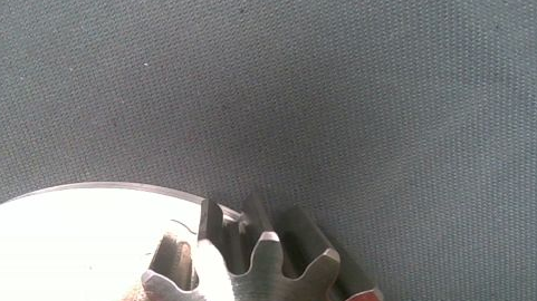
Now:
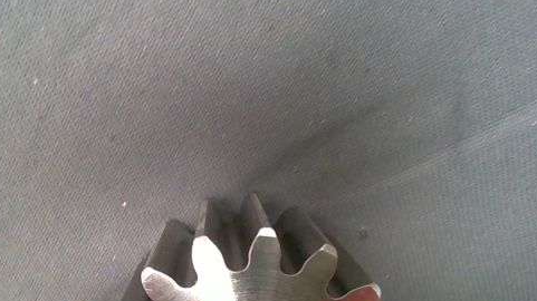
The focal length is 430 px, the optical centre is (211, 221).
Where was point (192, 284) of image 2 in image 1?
moved
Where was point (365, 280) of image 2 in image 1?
on the gripper
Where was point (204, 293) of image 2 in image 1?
moved
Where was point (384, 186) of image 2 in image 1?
moved
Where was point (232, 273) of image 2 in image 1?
moved
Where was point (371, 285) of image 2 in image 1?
on the gripper
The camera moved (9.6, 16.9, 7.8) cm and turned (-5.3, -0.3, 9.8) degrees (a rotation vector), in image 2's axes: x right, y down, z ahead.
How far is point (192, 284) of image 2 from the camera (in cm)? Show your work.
Same point in image 1: it moved, so can't triangulate
Estimated depth ≈ 7.0 cm
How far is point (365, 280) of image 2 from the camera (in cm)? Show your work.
Same point in image 1: it moves with the camera, so can't triangulate
Estimated depth ≈ 7.1 cm
